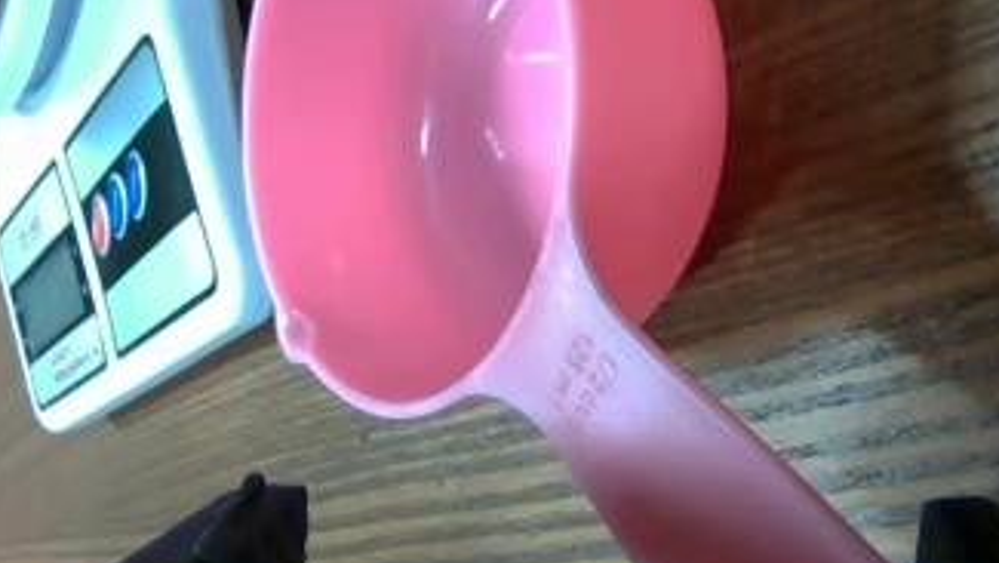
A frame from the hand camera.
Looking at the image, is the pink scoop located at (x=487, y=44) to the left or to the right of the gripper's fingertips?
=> left
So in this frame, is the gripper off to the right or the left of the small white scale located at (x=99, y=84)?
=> right
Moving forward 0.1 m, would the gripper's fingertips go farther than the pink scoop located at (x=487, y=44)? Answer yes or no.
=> Yes.
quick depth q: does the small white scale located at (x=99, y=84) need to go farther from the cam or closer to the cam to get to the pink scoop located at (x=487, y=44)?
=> closer
